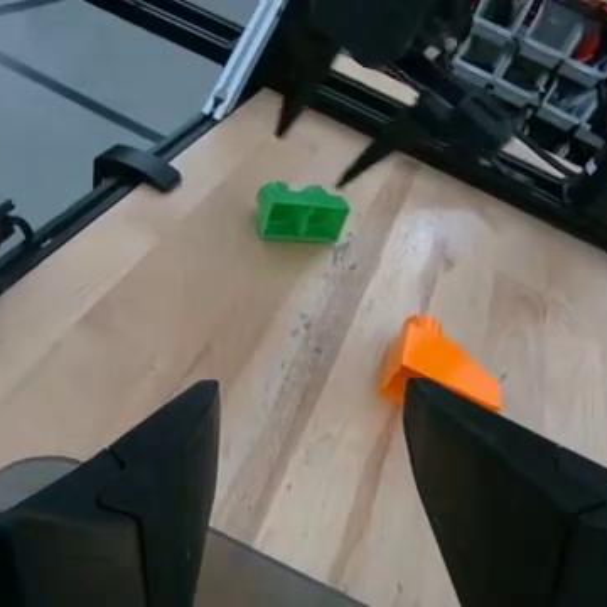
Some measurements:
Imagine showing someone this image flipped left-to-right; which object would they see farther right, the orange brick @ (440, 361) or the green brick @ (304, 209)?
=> the green brick
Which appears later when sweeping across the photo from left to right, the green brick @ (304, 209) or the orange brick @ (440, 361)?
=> the orange brick
